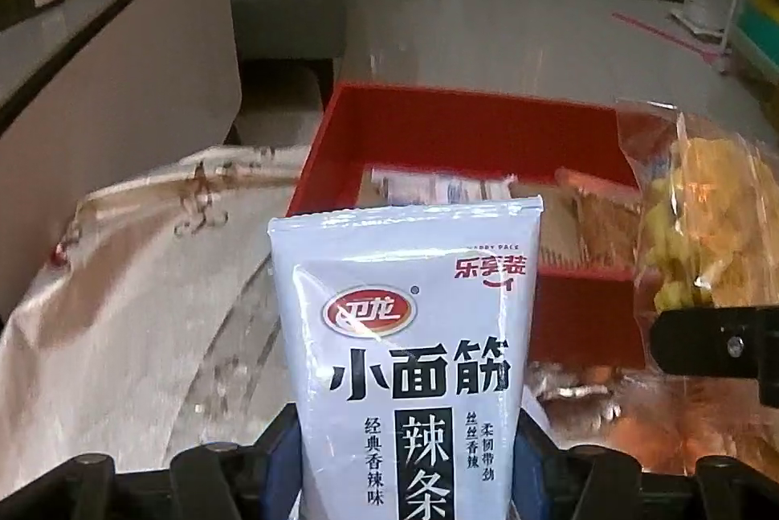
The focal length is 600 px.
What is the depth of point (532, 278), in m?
0.139
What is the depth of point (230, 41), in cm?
73.8
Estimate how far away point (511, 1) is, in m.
1.503
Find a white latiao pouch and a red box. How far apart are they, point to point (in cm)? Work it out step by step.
White latiao pouch: at (401, 307), depth ~ 13.8 cm
Red box: at (375, 126), depth ~ 41.4 cm
Offset in the image plane ~ 11.6 cm
Depth offset = 41.4 - 13.8 = 27.6 cm
Straight-line distance = sqrt(offset in the image plane**2 + depth offset**2) = sqrt(11.6**2 + 27.6**2) = 29.9 cm
